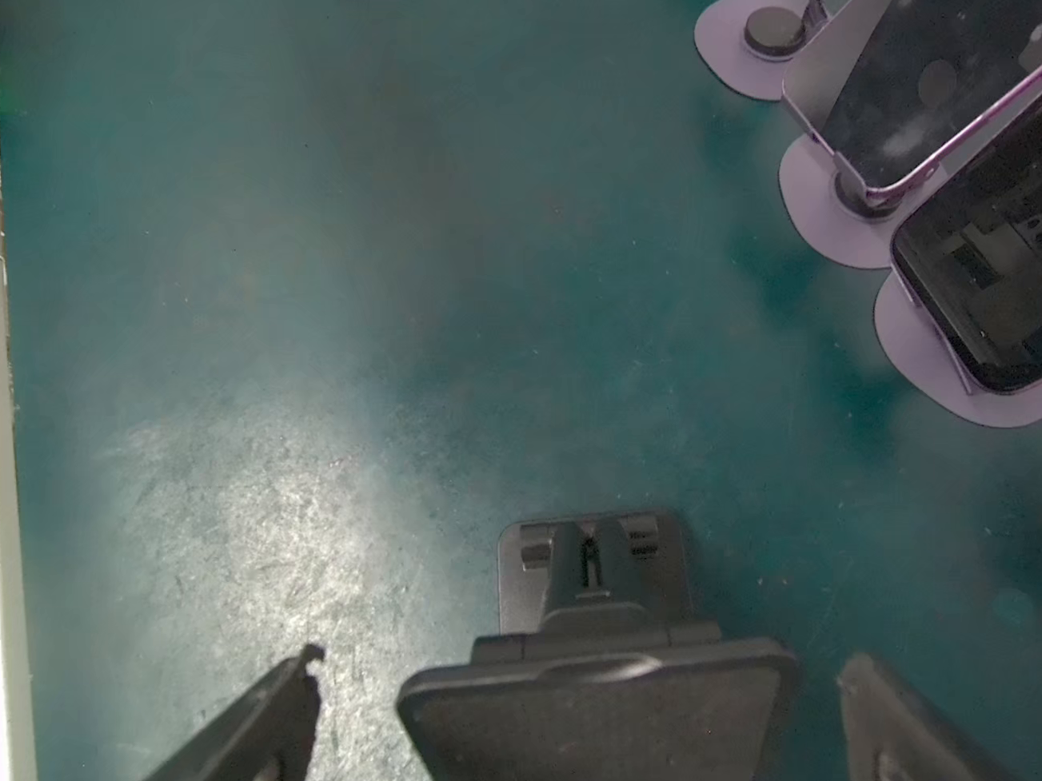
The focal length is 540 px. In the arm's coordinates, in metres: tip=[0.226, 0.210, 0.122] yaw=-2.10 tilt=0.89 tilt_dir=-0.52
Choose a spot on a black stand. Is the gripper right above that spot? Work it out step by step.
Black stand: at (597, 739)
Going straight down, the gripper lands at: (572, 687)
Error right in the image ≈ 0.005 m
Error up in the image ≈ -0.008 m
Image right, in the arm's axes = (cos(yaw), sin(yaw)) = (cos(-2.10), sin(-2.10)) = (-0.505, -0.863)
Image up, in the arm's axes = (-sin(yaw), cos(yaw)) = (0.863, -0.505)
Move = error right · image right + error up · image up = 0.005 · (-0.505, -0.863) + (-0.008) · (0.863, -0.505) = (-0.009, 0.000) m
Target = tip + move = (0.226, 0.210) + (-0.009, 0.000) = (0.217, 0.210) m
Distance to move = √((-0.009)² + 0.000²) = 0.009 m
Lined up (within 0.02 m)? 0.009 < 0.02, so yes
